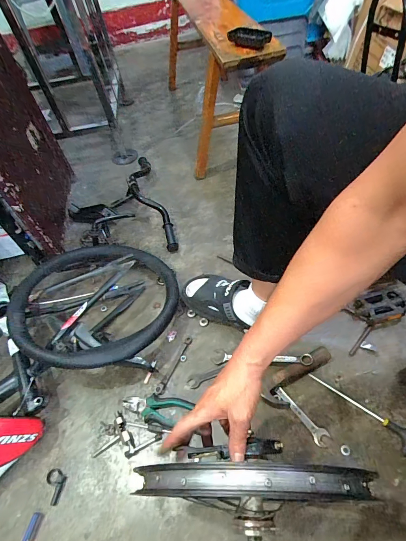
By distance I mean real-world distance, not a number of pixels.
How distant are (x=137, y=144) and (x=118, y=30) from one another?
69.3 cm

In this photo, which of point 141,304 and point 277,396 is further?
point 141,304

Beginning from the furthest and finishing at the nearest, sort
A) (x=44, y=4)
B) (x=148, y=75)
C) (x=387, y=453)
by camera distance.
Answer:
(x=148, y=75), (x=44, y=4), (x=387, y=453)

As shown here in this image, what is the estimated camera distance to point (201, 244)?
90.3 cm

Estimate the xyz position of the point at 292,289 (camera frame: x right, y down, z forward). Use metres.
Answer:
(0.100, 0.021, 0.343)

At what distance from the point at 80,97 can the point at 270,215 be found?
1191mm

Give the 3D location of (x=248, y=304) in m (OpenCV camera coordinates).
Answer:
(0.094, 0.071, 0.633)

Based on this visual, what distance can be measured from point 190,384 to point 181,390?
2.5 centimetres

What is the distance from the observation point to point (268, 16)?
119.3 centimetres

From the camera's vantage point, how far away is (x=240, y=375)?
1.271ft

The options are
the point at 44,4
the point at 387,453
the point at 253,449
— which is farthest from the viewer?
the point at 44,4

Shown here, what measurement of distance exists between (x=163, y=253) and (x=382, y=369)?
604 millimetres

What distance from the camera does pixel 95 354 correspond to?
61.1 centimetres

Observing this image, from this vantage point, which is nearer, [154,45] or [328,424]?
[328,424]

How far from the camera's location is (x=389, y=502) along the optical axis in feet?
1.670

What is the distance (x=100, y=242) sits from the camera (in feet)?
3.041

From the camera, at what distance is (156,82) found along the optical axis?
1.518 m

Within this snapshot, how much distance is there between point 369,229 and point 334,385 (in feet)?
1.461

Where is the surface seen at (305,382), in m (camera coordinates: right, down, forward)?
(0.210, 0.231, 0.629)

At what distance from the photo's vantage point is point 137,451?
23.11 inches

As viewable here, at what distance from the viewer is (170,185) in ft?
3.560

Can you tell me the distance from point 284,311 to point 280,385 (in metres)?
0.338

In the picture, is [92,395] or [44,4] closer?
[92,395]
